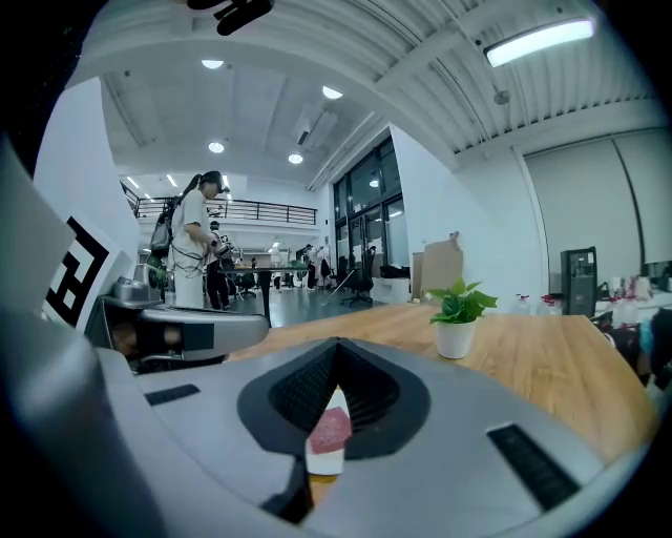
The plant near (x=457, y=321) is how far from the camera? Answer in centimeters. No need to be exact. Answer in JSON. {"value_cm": 31}
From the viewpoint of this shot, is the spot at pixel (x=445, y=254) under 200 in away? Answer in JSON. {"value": true}
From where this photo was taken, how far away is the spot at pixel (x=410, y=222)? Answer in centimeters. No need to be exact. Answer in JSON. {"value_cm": 308}
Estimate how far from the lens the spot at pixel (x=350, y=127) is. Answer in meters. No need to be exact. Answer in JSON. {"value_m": 3.88}
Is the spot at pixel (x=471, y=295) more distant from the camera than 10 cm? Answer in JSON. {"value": true}
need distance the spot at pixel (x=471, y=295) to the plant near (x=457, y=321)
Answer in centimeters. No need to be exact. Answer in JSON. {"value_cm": 7}
